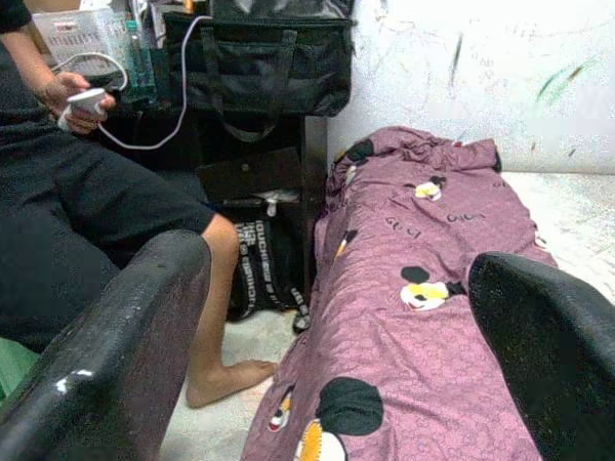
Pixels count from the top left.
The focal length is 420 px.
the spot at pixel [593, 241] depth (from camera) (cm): 92.3
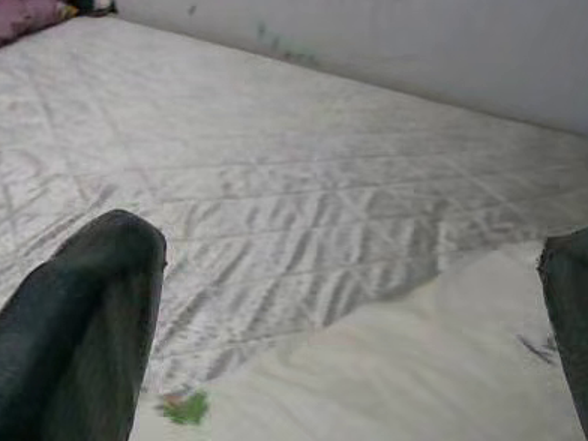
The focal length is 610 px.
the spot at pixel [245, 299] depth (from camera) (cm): 72.8
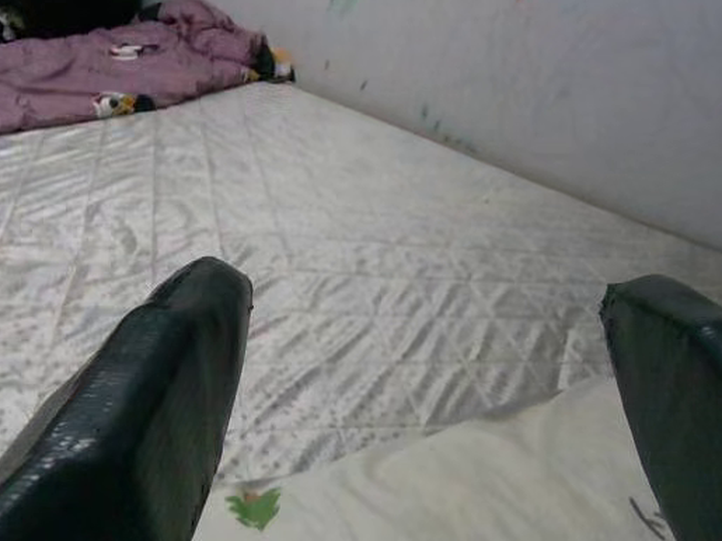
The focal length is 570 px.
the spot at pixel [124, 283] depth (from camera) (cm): 75.0
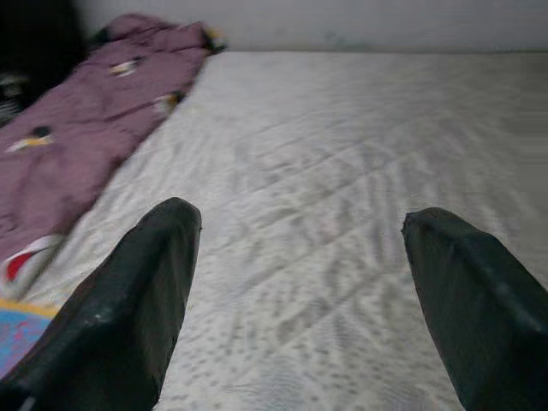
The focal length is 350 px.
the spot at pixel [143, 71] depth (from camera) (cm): 111.9
